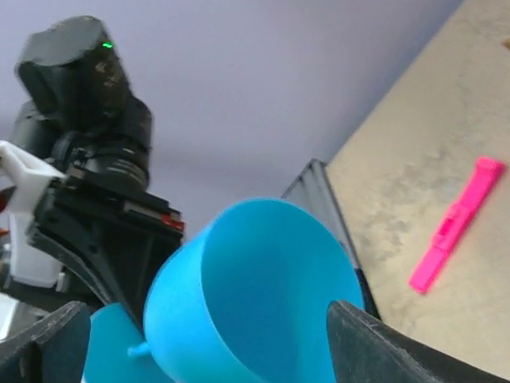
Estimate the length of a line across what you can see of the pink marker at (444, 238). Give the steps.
Actual size: about 15.7 cm
Endpoints: (414, 288), (494, 160)
Apparent size = sqrt((494 - 414)^2 + (288 - 160)^2) = 151 px
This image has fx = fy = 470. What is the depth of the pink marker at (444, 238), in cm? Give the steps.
Depth = focal length * actual size / apparent size = 470 * 15.7 / 151 = 48.9 cm
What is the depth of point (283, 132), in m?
0.77
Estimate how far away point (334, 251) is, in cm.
20.4
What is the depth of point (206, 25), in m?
0.64
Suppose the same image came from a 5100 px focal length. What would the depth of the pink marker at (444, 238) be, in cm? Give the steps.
Depth = focal length * actual size / apparent size = 5100 * 15.7 / 151 = 530.3 cm
